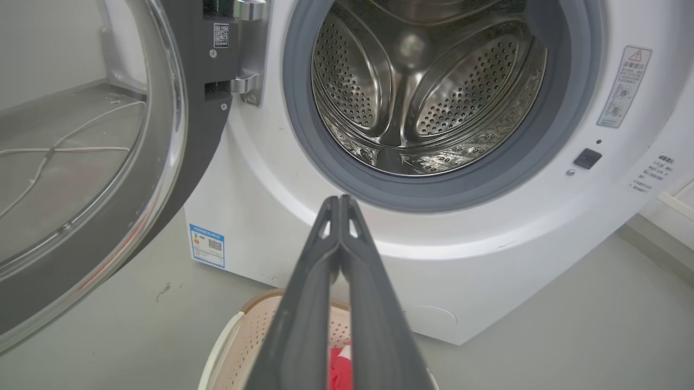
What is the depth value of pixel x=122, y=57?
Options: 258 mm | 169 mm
169 mm

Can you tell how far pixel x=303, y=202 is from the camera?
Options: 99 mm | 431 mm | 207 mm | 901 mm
431 mm

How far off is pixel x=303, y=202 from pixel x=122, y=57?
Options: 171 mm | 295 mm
295 mm

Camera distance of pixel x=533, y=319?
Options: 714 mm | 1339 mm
714 mm

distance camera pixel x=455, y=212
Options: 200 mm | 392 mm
392 mm

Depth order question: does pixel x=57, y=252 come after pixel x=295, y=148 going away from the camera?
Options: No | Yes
No

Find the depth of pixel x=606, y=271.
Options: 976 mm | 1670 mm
976 mm

